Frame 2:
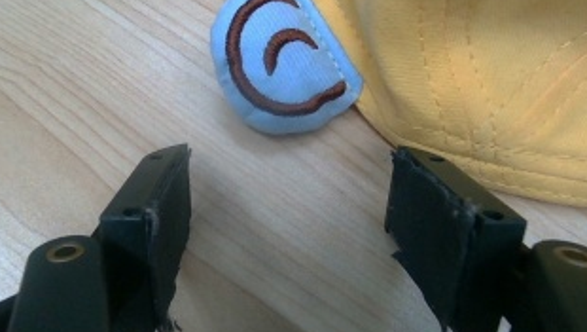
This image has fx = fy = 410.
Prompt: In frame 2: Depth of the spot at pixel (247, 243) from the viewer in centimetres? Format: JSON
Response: {"value_cm": 10.7}

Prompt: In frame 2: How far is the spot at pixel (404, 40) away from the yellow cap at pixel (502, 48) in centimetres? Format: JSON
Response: {"value_cm": 2.7}

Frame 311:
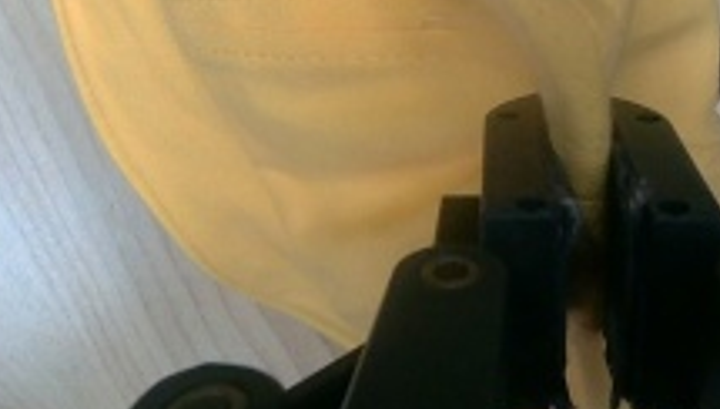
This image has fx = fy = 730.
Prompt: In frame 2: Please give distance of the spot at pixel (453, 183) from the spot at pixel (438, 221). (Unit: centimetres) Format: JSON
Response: {"value_cm": 0.8}

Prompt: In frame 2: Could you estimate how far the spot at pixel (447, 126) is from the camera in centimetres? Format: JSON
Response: {"value_cm": 11.6}

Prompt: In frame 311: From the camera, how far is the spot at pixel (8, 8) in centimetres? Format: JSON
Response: {"value_cm": 26.2}

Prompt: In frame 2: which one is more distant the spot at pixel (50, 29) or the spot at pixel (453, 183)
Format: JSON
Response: {"value": "spot at pixel (50, 29)"}

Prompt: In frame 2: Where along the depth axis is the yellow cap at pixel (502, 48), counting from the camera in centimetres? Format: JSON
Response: {"value_cm": 11.5}

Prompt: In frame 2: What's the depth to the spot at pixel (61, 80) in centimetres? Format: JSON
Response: {"value_cm": 12.2}

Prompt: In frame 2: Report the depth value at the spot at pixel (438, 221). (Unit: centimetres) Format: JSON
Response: {"value_cm": 7.8}

